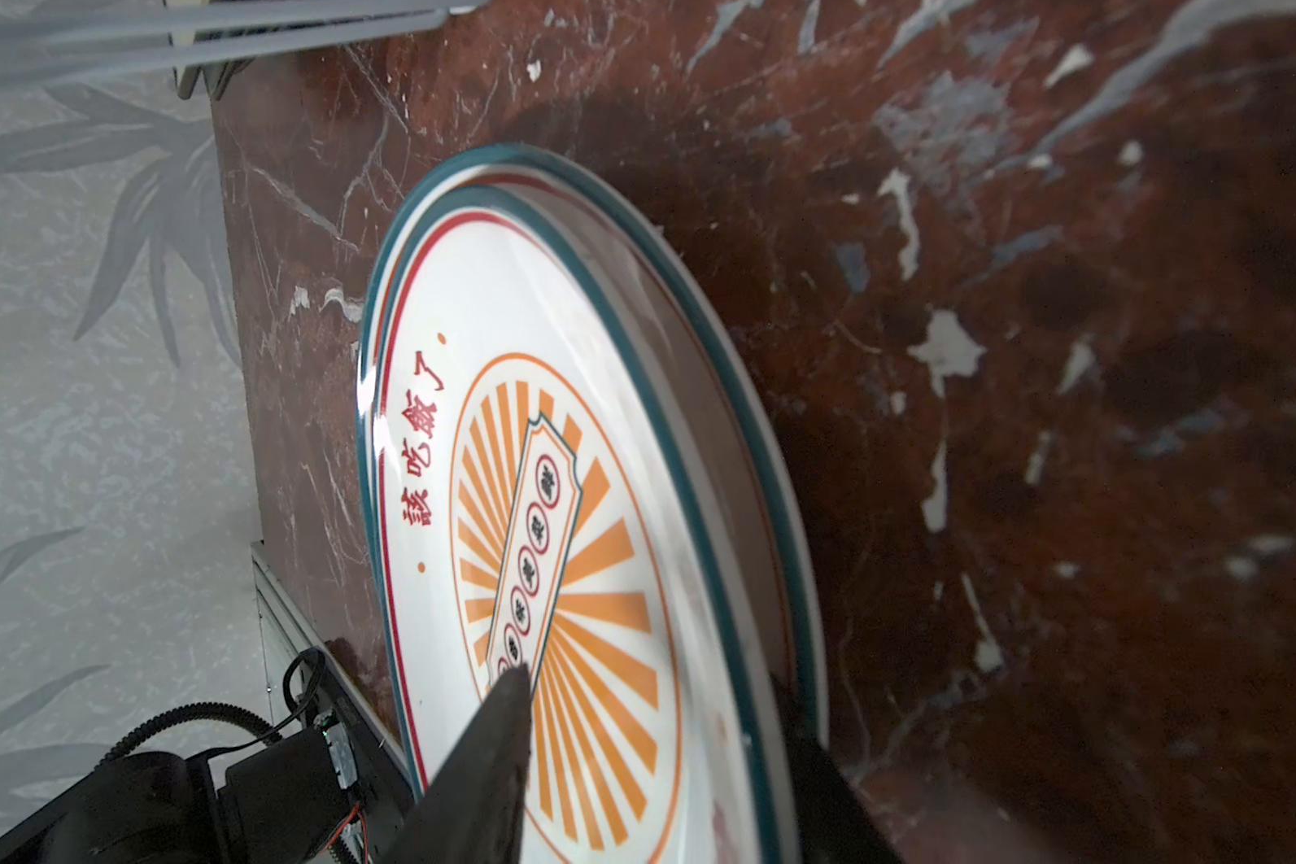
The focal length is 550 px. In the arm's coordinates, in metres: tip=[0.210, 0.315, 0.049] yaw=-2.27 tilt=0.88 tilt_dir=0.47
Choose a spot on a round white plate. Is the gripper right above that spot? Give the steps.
Round white plate: pixel (553, 553)
Spot straight below the gripper: (686, 650)
Error right in the picture ≈ -0.050 m
Error up in the picture ≈ -0.001 m
Picture right, in the arm's axes = (cos(yaw), sin(yaw)) = (cos(-2.27), sin(-2.27)) = (-0.644, -0.765)
Picture up, in the arm's axes = (-sin(yaw), cos(yaw)) = (0.765, -0.644)
Move = error right * picture right + error up * picture up = -0.050 * (-0.644, -0.765) + (-0.001) * (0.765, -0.644) = (0.031, 0.039) m
Goal = tip + move = (0.210, 0.315) + (0.031, 0.039) = (0.241, 0.354) m
Distance to move = sqrt(0.031^2 + 0.039^2) = 0.050 m
Lined up (within 0.02 m)? 0.050 >= 0.02, so no
